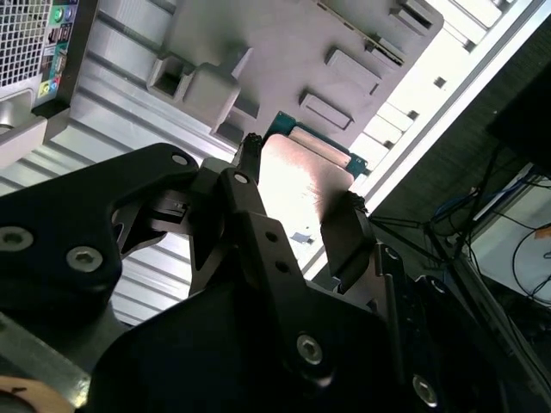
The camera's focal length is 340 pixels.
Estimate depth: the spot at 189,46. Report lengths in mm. 328 mm
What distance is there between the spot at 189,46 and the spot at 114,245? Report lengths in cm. 30.9 cm
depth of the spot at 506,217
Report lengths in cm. 124.9 cm
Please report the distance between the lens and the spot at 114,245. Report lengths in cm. 6.8 cm
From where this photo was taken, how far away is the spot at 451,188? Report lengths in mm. 1337 mm
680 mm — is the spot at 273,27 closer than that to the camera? yes
